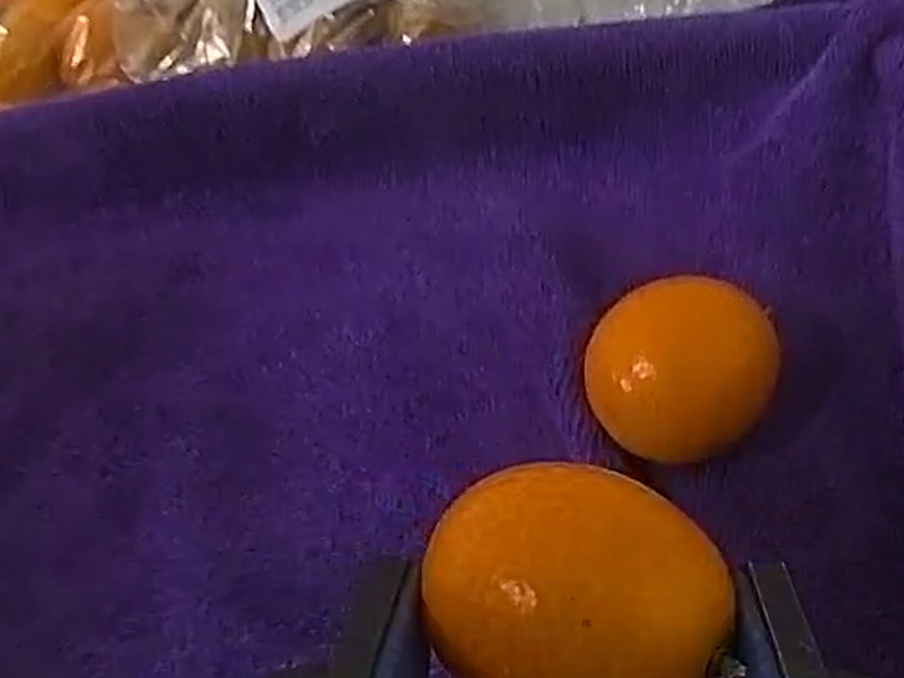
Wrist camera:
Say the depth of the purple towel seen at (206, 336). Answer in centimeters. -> 21.0 cm or so.
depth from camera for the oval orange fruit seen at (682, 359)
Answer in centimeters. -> Around 16.5 cm.
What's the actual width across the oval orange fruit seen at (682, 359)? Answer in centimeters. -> Something like 3.3 cm.
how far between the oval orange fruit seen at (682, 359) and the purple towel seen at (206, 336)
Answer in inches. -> The distance is about 4.2 in.
